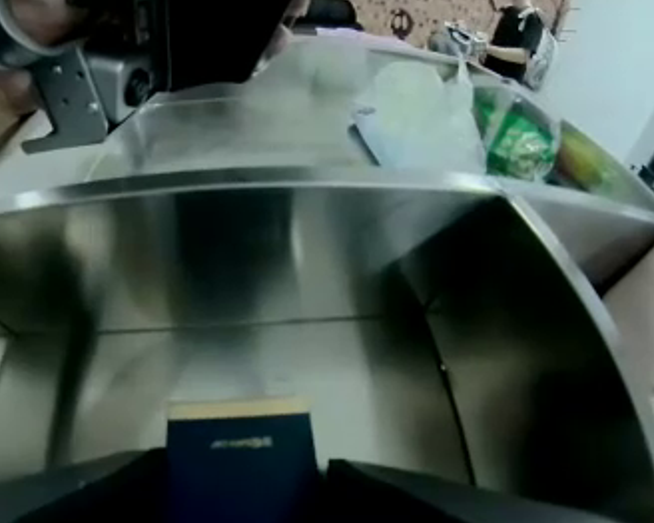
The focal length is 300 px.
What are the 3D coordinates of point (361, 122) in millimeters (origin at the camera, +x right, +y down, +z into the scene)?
(41, -148, 324)

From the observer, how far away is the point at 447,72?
38.2cm

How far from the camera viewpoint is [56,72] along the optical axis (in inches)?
3.23

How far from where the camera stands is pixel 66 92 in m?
0.089

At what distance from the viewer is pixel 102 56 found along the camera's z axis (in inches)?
3.48

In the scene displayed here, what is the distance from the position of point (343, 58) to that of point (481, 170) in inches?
9.05

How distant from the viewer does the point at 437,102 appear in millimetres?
261

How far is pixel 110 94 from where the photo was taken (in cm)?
9.7

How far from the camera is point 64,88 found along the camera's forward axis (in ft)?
0.287

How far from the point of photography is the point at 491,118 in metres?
0.294

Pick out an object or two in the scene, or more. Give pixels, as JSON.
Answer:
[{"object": "small dark navy box", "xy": [240, 496]}]

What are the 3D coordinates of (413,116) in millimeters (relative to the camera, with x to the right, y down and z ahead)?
(83, -133, 278)
